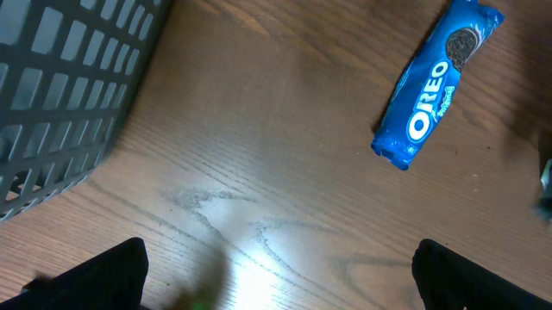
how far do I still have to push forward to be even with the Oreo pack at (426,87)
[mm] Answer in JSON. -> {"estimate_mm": 223}
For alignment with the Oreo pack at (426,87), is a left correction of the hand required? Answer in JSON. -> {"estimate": false}
